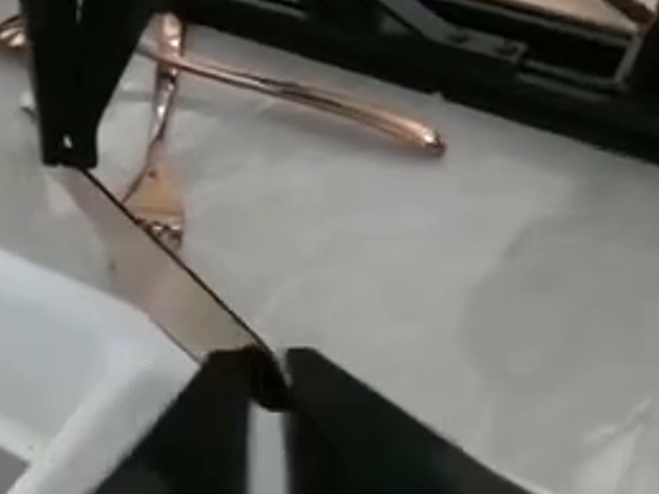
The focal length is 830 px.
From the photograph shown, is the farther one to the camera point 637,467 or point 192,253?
point 192,253

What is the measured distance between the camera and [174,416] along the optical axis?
0.083m

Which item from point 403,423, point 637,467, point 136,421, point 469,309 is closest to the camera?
point 403,423

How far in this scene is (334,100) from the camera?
0.334 meters

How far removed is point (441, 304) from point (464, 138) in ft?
0.322

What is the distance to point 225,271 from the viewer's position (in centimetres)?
25.4

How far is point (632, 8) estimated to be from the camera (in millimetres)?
406

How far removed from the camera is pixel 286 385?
0.320ft

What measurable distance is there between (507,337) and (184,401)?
174 mm

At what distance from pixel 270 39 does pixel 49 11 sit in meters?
0.189

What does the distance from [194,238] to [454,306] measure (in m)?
0.083

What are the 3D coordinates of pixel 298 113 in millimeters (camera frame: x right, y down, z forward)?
(-13, -53, 332)

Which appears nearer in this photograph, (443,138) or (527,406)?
(527,406)

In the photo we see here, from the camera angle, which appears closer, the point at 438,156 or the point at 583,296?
the point at 583,296

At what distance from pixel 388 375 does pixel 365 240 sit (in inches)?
2.29

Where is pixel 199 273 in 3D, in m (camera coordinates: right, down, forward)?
(-0.040, 0.008, 0.251)

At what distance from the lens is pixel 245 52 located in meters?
0.367

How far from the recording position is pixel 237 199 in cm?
28.3

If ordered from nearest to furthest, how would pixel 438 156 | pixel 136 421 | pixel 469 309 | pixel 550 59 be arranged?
pixel 136 421 → pixel 469 309 → pixel 438 156 → pixel 550 59

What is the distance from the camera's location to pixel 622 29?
0.378 m

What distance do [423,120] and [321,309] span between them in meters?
0.121

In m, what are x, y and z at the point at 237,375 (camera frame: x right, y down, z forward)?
(-0.011, 0.015, 0.097)

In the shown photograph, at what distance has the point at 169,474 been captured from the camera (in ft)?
0.229
